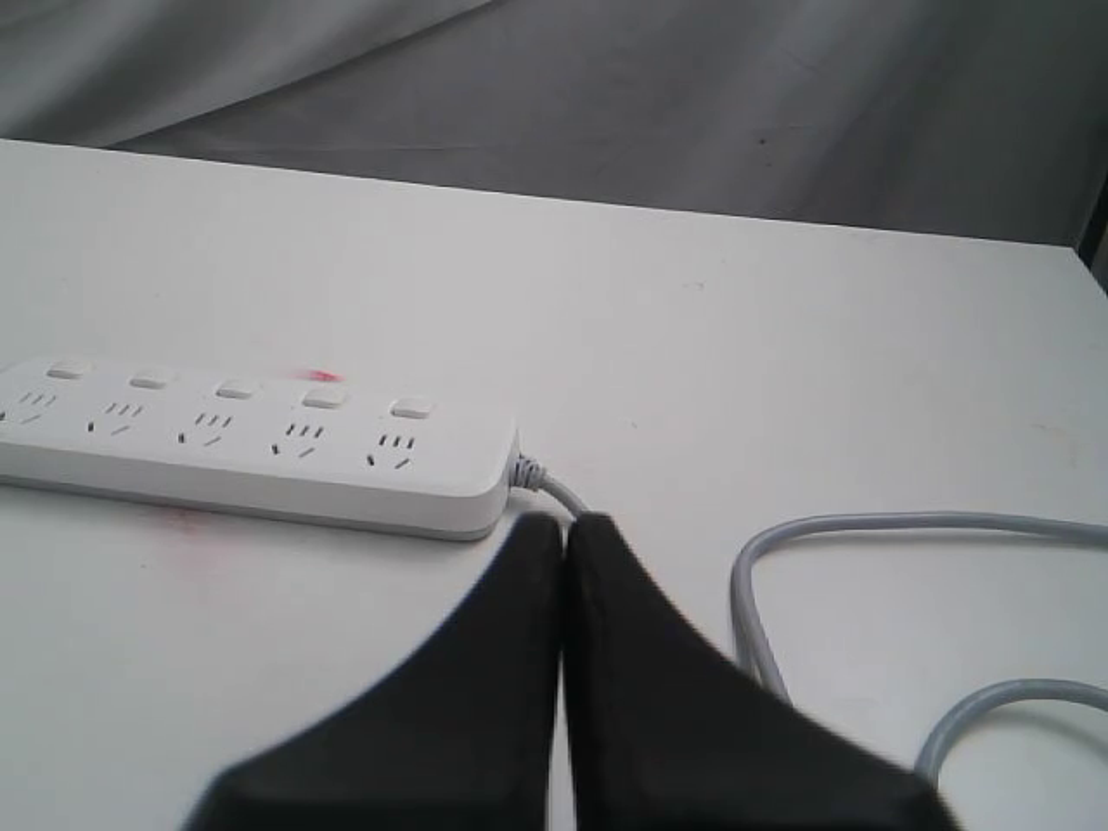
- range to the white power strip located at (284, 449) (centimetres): 37.9
